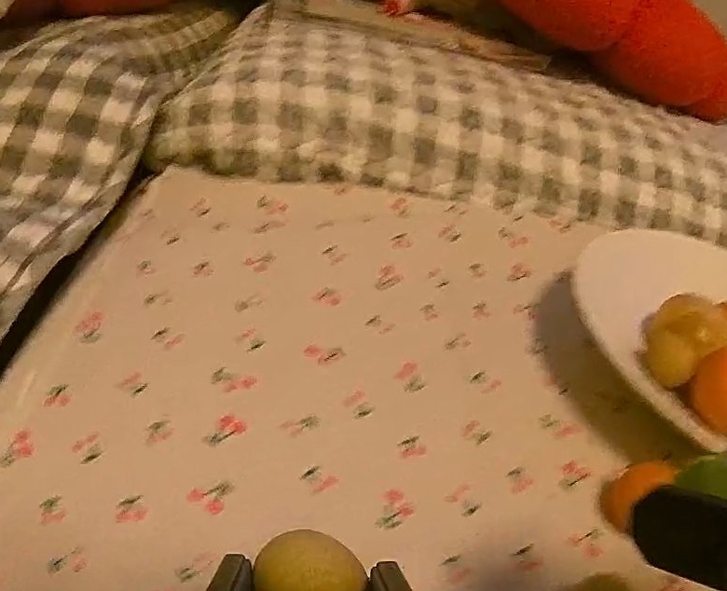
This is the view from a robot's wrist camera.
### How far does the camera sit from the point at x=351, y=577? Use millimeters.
139 millimeters

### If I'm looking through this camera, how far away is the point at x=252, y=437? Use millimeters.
272 millimeters

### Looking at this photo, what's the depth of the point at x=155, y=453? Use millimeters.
255 millimeters

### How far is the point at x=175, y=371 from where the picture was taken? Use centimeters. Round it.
29 centimeters

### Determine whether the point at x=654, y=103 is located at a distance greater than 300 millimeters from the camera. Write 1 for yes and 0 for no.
1

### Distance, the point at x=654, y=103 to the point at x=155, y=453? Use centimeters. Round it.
52 centimeters

